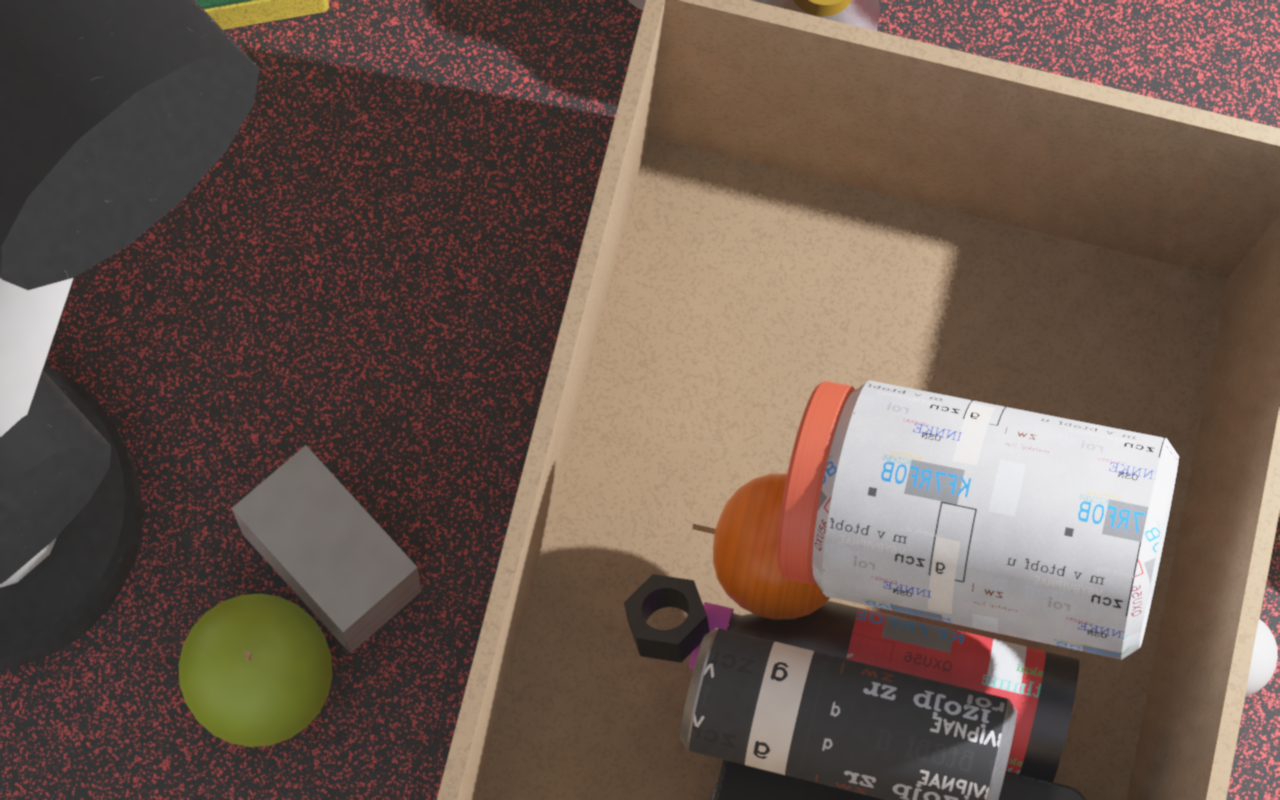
I want to know how far the nut at (x=661, y=598) is from the camera. No need to be exact. Tell me briefly.
About 1.2 metres from the camera.
In this picture, how far from the camera is the surface at (x=615, y=134)? No need to be exact. Answer in a sentence.
Its depth is about 1.2 metres.
need distance the can at (x=844, y=722) to the nut at (x=661, y=598)
No need to be exact. Tell me briefly.
Estimated: 0.1 metres.
Range to the can at (x=844, y=722)? No need to be exact. Tell me briefly.
1.1 metres from the camera.
